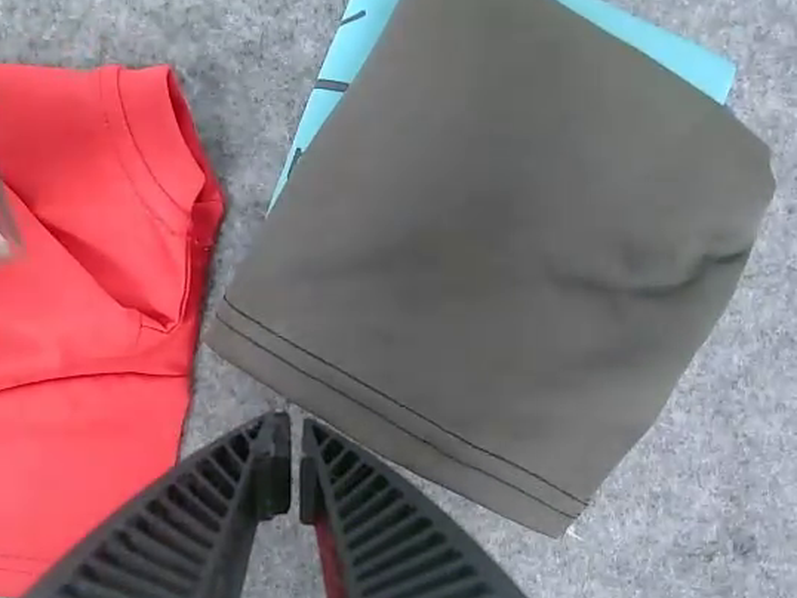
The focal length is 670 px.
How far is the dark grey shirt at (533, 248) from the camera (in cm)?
24.6
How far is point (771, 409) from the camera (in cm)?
32.4
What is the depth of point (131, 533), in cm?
9.3
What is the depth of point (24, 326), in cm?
24.5
